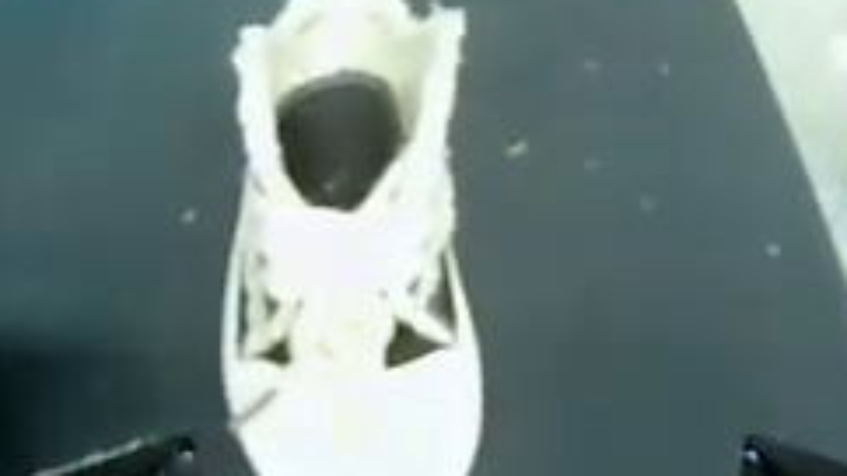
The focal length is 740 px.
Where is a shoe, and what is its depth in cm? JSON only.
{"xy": [344, 250], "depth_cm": 23.8}
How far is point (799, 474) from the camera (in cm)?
8.4
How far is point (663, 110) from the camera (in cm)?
39.3
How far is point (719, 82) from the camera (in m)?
0.409
